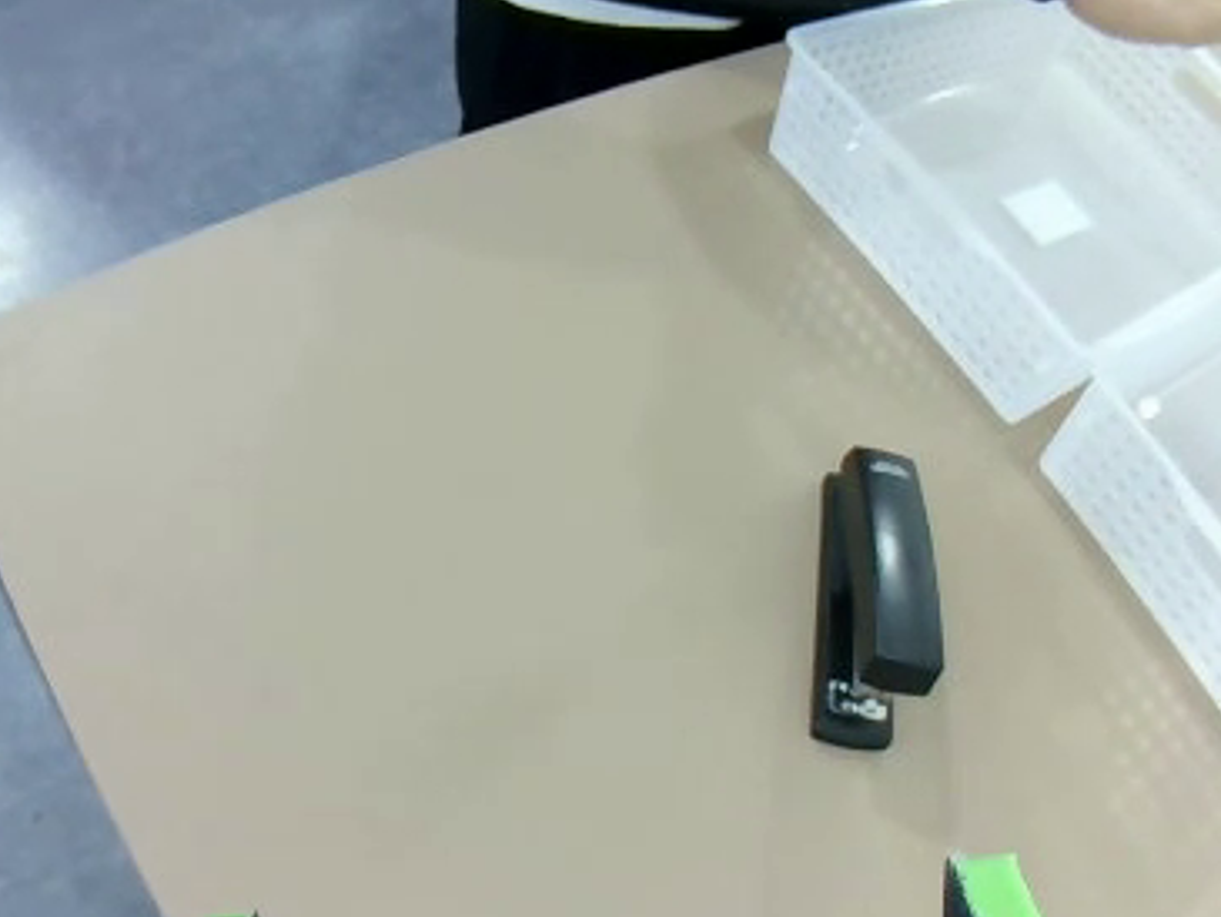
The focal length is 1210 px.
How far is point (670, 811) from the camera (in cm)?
43.8
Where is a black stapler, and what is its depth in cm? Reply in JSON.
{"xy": [881, 604], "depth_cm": 42.5}
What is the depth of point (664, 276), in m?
0.55
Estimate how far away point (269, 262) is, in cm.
52.3
